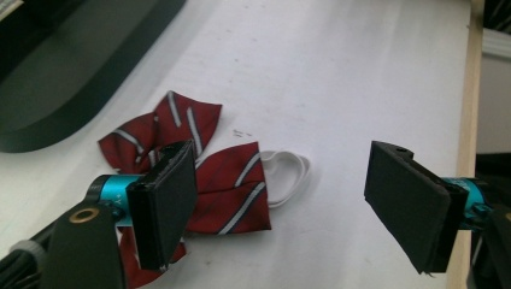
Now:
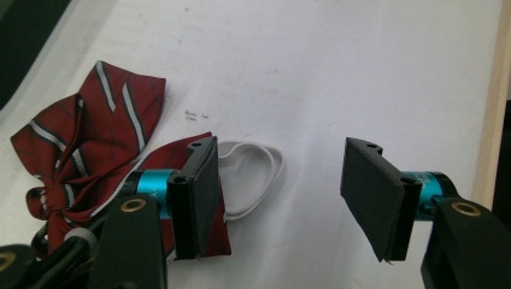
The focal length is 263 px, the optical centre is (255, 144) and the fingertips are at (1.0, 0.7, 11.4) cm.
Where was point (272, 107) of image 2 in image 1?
[301, 130]
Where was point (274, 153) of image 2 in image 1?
[303, 161]
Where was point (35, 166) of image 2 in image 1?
[115, 163]
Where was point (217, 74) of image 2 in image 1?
[258, 105]
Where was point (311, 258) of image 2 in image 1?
[331, 241]
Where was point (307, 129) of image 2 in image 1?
[327, 147]
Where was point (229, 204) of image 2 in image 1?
[267, 198]
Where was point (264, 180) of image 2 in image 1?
[294, 182]
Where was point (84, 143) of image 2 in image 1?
[156, 148]
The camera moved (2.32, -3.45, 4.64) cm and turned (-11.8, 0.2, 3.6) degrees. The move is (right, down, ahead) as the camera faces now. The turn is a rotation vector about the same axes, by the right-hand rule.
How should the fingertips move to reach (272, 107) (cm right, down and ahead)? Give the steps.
Match in image 1: (301, 130)
Lens distortion: small
With the camera's turn undone = (301, 130) rotated by (11.8, -0.2, -3.6) degrees = (299, 71)
Disparity in y = 71 − 107 = -36 px
Pixels from centre = 71 − 144 = -73 px
Depth = (focal length × move down − pixels from centre × move ahead) ÷ disparity = (263 × (-3.45) − (-73) × 4.64) ÷ (-36) = (-907.35 − (-338.72)) ÷ (-36) = -568.63 ÷ (-36) = 15.8 cm
Right of the camera = (x − centre x) × depth ÷ focal length = (272 − 255) × 15.8 ÷ 263 = 1.0 cm
Down from the camera = (y − centre y) × depth ÷ focal length = (107 − 144) × 15.8 ÷ 263 = -2.2 cm
From the fingertips = (right, down, depth) − fingertips = (1.0, -2.2, 15.8) − (1.0, 0.7, 11.4) = (0.0, -2.9, 4.4) cm
If I closed now, would that point be between the fingertips? no
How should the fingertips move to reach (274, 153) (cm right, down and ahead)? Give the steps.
Match in image 1: (303, 161)
Lens distortion: small
With the camera's turn undone = (303, 161) rotated by (11.8, -0.2, -3.6) degrees = (302, 104)
Disparity in y = 104 − 153 = -49 px
Pixels from centre = 104 − 144 = -40 px
Depth = (focal length × move down − pixels from centre × move ahead) ÷ disparity = (263 × (-3.45) − (-40) × 4.64) ÷ (-49) = (-907.35 − (-185.6)) ÷ (-49) = -721.75 ÷ (-49) = 14.7 cm
Right of the camera = (x − centre x) × depth ÷ focal length = (274 − 255) × 14.7 ÷ 263 = 1.1 cm
Down from the camera = (y − centre y) × depth ÷ focal length = (153 − 144) × 14.7 ÷ 263 = 0.5 cm
From the fingertips = (right, down, depth) − fingertips = (1.1, 0.5, 14.7) − (1.0, 0.7, 11.4) = (0.1, -0.2, 3.3) cm
If I closed now, would that point be between the fingertips? no
